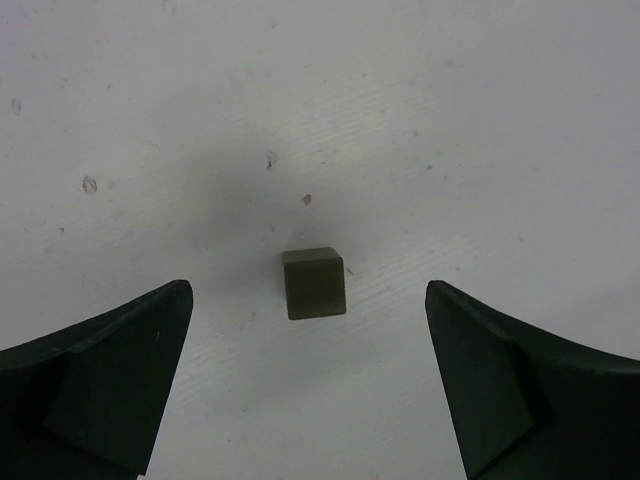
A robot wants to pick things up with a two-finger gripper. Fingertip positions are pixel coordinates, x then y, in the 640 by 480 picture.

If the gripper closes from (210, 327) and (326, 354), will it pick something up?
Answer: No

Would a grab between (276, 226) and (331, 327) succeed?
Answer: Yes

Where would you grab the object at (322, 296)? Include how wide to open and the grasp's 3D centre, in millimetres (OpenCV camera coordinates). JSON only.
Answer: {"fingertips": [[262, 281], [354, 272]], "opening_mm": 50, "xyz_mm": [-9, 18, 212]}

